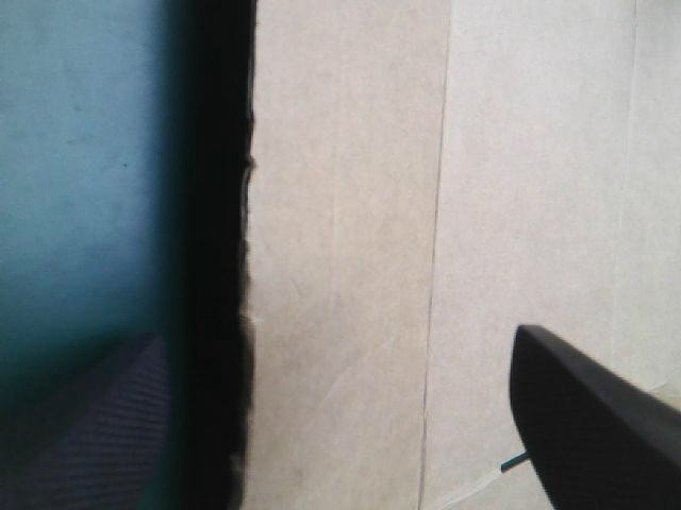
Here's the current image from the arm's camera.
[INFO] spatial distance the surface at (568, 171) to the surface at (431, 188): 10.6 cm
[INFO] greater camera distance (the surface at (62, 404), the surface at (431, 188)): The surface at (431, 188)
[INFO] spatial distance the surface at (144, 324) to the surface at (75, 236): 2.7 cm
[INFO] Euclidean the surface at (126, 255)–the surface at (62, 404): 4.8 cm
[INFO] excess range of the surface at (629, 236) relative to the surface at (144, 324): 18.6 cm
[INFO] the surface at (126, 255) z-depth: 12.7 cm
